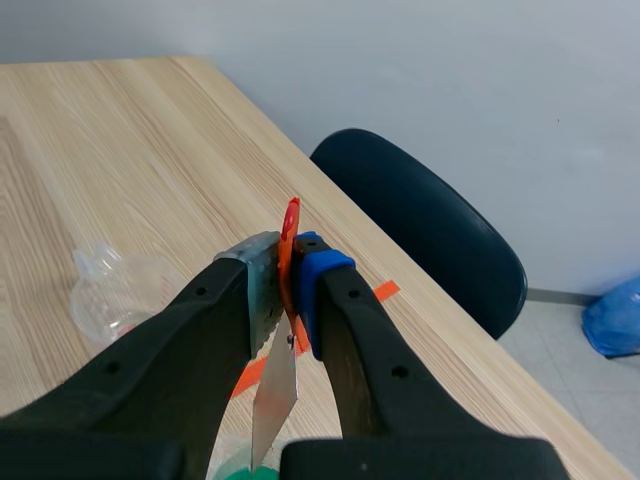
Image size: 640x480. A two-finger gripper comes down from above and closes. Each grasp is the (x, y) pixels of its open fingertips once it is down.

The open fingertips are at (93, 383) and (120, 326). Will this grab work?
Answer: Yes

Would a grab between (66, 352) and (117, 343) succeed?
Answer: No

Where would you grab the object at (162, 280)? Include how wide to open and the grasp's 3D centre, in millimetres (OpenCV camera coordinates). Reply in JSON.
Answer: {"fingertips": [[60, 316], [108, 304]], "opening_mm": 39, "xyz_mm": [-218, 66, 350]}

